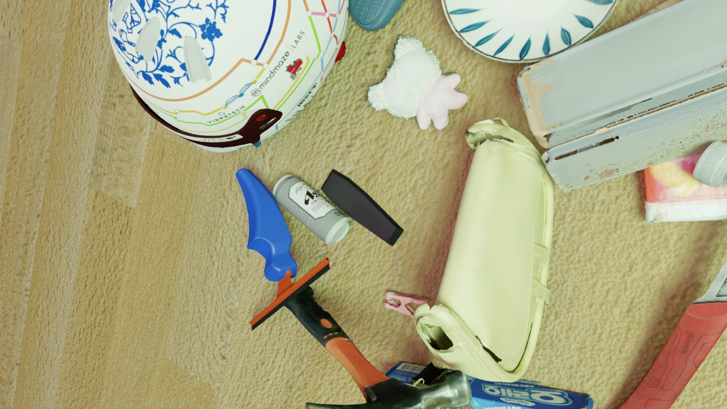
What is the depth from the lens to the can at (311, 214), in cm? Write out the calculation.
Edges: (278, 180), (344, 236)
True span across the line of sight ≈ 11.3 cm
Span in pixels = √((344 - 278)² + (236 - 180)²) = 87 px
Focal length ≈ 520 px
Depth = focal length × true span / span in pixels = 520 × 11.3 / 87 = 67.5 cm
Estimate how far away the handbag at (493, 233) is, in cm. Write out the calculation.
Edges: (528, 138), (461, 372)
True span across the line of sight ≈ 23.7 cm
Span in pixels = √((528 - 461)² + (372 - 138)²) = 243 px
Depth = focal length × true span / span in pixels = 520 × 23.7 / 243 = 50.7 cm
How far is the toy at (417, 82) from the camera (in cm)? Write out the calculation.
Edges: (390, 64), (463, 106)
True span across the line of sight ≈ 9.7 cm
Span in pixels = √((463 - 390)² + (106 - 64)²) = 84 px
Depth = focal length × true span / span in pixels = 520 × 9.7 / 84 = 60.0 cm
